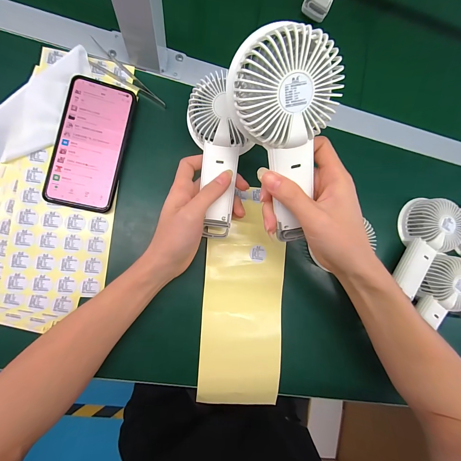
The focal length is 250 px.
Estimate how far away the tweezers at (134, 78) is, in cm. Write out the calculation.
Edges: (90, 37), (165, 105)
Actual size across the view ≈ 13.3 cm
Size in the image = √((165 - 90)² + (105 - 37)²) = 101 px
Depth = focal length · actual size / size in the image = 250 · 13.3 / 101 = 32.9 cm
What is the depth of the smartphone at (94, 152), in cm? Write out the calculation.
Edges: (104, 82), (73, 208)
Actual size across the view ≈ 16.1 cm
Size in the image = √((104 - 73)² + (208 - 82)²) = 130 px
Depth = focal length · actual size / size in the image = 250 · 16.1 / 130 = 31.0 cm
